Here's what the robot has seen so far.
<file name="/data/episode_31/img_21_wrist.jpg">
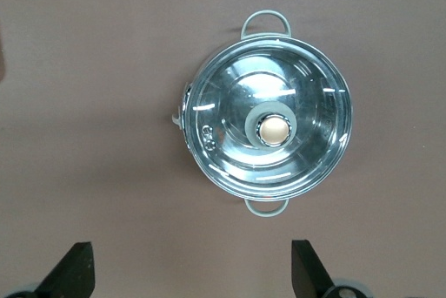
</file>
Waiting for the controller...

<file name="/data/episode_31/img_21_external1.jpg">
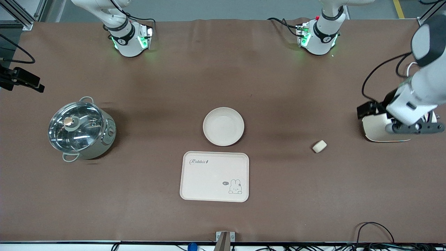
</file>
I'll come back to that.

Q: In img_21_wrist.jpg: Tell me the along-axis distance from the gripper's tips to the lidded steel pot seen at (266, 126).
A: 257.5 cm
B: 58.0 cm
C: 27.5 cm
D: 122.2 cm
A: C
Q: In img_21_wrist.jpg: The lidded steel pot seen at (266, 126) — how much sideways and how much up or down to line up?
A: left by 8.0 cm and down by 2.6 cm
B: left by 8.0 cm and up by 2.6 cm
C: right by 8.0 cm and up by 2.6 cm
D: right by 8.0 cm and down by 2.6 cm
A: C
